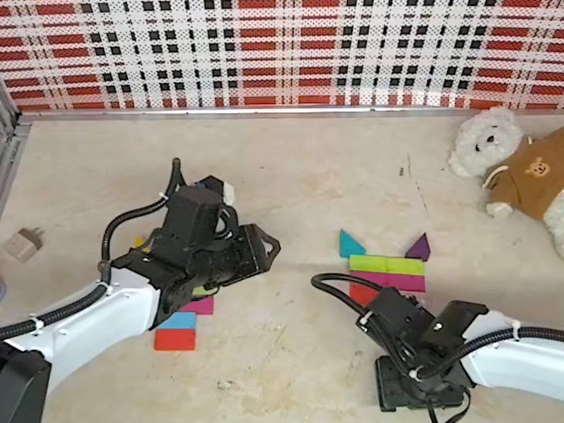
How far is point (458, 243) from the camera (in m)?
1.041
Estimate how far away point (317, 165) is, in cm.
115.0
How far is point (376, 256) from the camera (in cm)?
102.2
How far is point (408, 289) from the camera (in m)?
0.979
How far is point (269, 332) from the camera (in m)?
0.939
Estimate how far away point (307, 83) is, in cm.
126.5
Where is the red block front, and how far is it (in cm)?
(164, 340), 92.8 cm
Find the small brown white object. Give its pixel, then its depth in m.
(24, 244), 1.013 m
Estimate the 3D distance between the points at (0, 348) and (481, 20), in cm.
98.0
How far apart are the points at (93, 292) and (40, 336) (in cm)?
7.3
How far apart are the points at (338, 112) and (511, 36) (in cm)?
37.4
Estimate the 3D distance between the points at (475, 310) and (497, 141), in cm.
49.5
